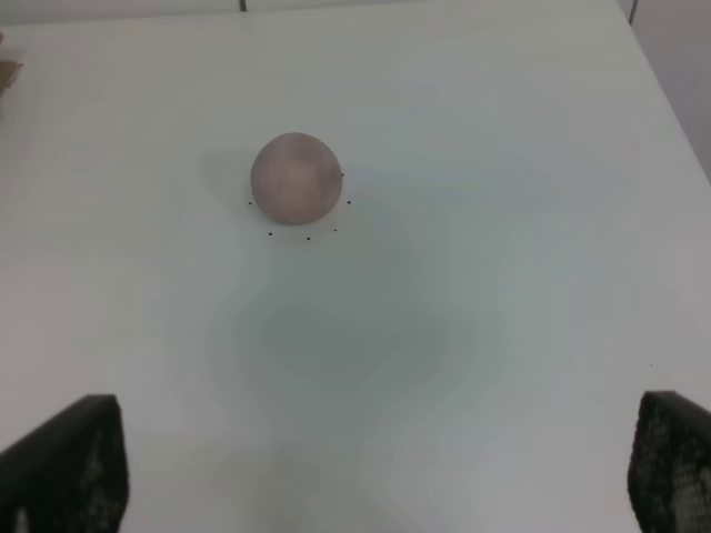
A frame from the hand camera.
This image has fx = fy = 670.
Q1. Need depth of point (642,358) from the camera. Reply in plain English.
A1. From where the picture was taken, point (642,358) is about 41.5 centimetres away.

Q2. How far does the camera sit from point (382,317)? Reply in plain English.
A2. The range from the camera to point (382,317) is 43.9 centimetres.

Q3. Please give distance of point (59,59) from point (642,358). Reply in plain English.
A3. As the crow flies, point (59,59) to point (642,358) is 56.1 centimetres.

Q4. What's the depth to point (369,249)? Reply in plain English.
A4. Point (369,249) appears at a camera distance of 47.8 centimetres.

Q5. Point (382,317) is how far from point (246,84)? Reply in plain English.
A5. The vector from point (246,84) to point (382,317) has a length of 28.6 centimetres.

